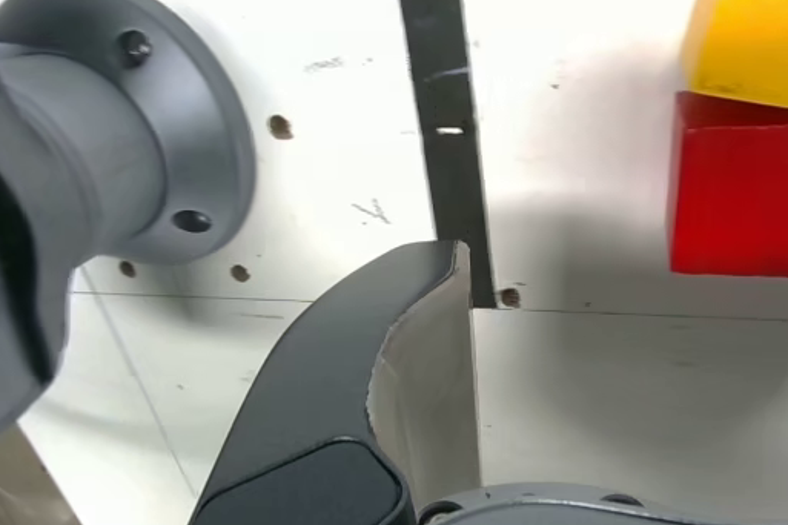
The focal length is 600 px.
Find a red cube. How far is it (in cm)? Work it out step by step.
Position in the image: (762, 172)
Edge pixels: (745, 275), (772, 107)
Apparent span = sqrt((772 - 745)**2 + (275 - 107)**2) = 170 px
Physical span ~ 4.3 cm
Depth = focal length * physical span / apparent span = 600 * 4.3 / 170 = 15.2 cm
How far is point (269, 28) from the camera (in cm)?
19.5
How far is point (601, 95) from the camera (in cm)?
18.2
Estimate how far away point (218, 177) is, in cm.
21.4
